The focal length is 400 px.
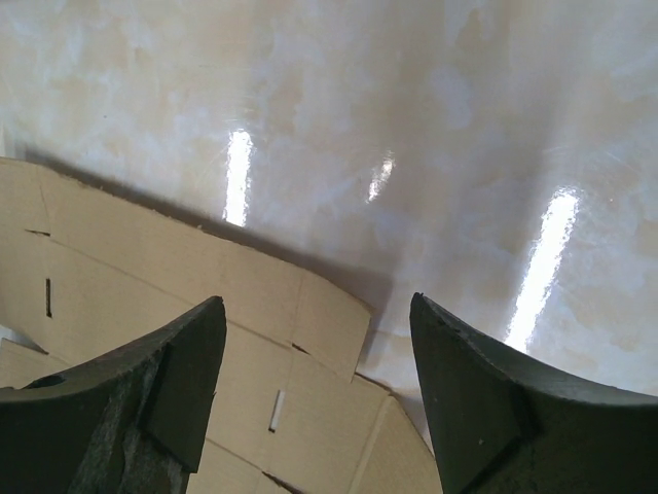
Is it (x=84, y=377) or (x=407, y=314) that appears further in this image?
(x=407, y=314)

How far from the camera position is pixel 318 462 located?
0.227 meters

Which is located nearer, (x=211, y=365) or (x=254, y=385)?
(x=211, y=365)

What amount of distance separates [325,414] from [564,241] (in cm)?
14.4

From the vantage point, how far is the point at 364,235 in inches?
7.24

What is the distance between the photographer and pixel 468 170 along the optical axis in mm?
162

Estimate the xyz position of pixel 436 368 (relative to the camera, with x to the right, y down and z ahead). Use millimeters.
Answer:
(31, 34, 116)

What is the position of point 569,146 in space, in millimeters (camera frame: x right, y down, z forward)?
(89, -38, 147)

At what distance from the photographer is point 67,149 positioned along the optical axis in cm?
23.4

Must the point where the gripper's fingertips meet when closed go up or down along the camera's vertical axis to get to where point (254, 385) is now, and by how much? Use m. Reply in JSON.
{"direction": "down", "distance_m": 0.056}

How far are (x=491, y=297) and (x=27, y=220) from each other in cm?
27.9

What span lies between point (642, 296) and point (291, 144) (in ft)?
0.509

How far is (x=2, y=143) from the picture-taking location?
25.1 centimetres

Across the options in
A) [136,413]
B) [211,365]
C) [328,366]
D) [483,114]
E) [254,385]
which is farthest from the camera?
[254,385]

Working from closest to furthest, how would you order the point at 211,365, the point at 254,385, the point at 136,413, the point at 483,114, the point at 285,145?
1. the point at 136,413
2. the point at 211,365
3. the point at 483,114
4. the point at 285,145
5. the point at 254,385

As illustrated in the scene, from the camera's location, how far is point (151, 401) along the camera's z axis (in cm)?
8.3

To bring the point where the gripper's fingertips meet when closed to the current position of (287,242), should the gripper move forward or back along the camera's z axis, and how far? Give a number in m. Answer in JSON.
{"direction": "forward", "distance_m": 0.050}

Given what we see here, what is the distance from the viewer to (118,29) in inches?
7.92

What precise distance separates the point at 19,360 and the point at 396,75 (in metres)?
0.323

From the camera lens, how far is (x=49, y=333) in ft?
0.920

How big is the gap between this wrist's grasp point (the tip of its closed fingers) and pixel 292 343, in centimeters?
7.0

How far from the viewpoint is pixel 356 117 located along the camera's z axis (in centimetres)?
17.2

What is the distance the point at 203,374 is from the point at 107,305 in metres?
0.171

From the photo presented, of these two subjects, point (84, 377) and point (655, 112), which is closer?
point (84, 377)

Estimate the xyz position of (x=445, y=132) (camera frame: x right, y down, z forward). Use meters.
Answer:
(0.047, -0.047, 0.161)

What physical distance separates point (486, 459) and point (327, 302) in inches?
4.67

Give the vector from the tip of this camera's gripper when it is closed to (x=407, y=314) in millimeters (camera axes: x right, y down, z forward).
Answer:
(40, 9, 37)
